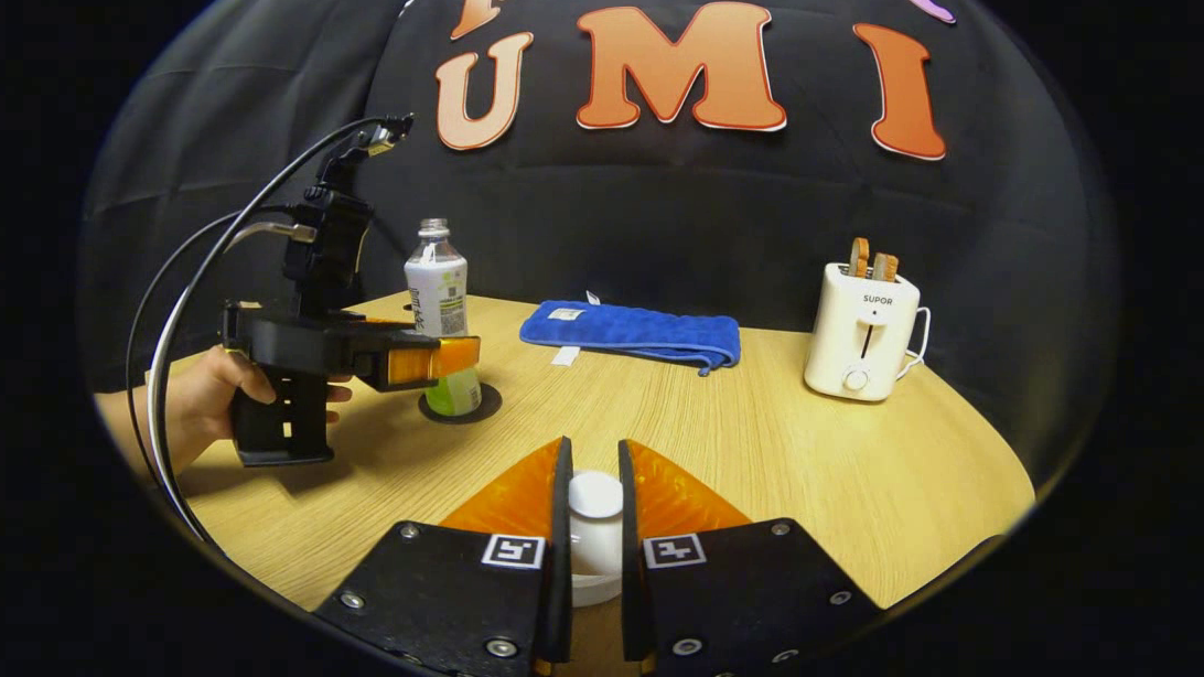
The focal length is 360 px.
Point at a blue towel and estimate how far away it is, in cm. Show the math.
Location: (688, 339)
Edge pixels: (522, 327), (739, 349)
Span in the image = √((739 - 522)² + (349 - 327)²) = 218 px
Actual span ≈ 34.4 cm
Depth = focal length · actual span / span in the image = 360 · 34.4 / 218 = 56.8 cm
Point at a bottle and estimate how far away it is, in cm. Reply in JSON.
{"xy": [438, 265], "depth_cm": 26.5}
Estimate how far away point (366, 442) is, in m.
0.29
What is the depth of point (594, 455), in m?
0.30
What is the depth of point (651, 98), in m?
0.51
